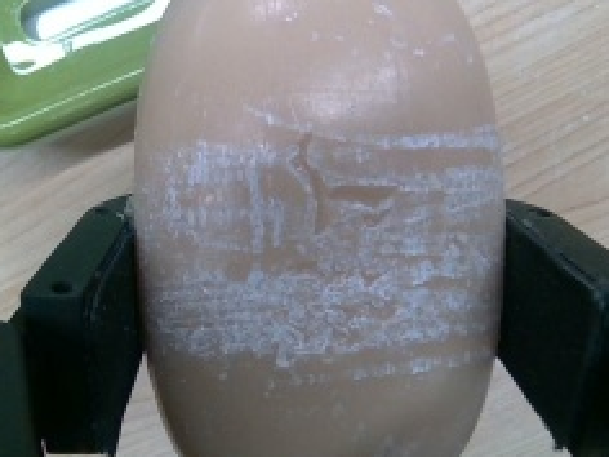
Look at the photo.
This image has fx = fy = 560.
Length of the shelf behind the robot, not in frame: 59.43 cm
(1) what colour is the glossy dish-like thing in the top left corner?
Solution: It's green.
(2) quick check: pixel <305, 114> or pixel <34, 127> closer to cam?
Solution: pixel <305, 114>
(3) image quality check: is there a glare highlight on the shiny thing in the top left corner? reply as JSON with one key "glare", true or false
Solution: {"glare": true}
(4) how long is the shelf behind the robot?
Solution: The shelf behind the robot is 59.43 cm long.
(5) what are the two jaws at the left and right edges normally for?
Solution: They're normally used to grip and hold objects.
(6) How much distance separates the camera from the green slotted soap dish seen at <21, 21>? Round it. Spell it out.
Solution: fifteen centimetres
